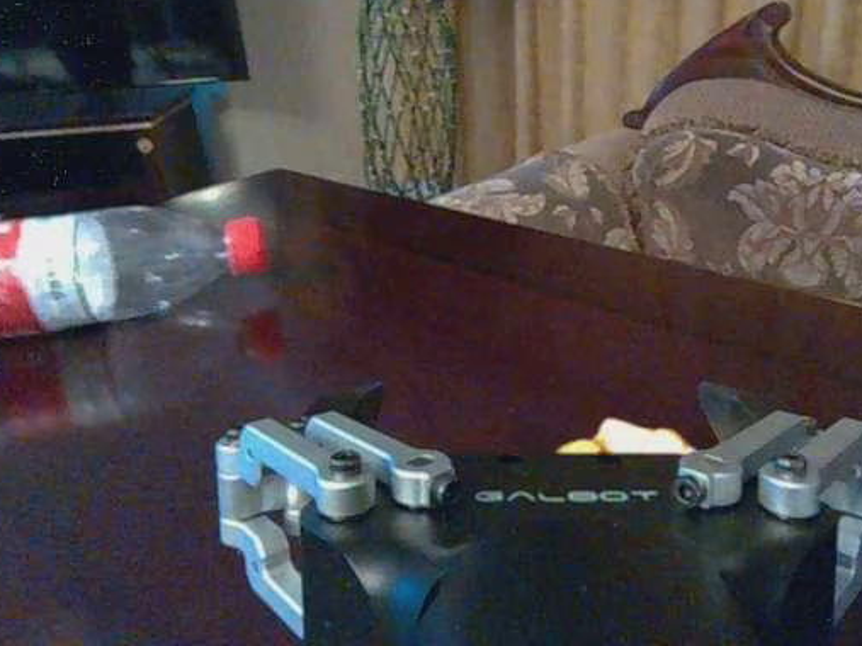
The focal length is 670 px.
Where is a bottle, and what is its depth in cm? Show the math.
Location: (55, 272)
Edge pixels: (109, 209), (124, 318)
Size in pixels = sqrt((124 - 109)^2 + (318 - 209)^2) = 110 px
Real size: about 6.0 cm
Distance from the camera = focal length * real size / size in pixels = 670 * 6.0 / 110 = 36.5 cm
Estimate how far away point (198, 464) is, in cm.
26.3
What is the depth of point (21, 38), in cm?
193.8
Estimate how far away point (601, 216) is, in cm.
132.5
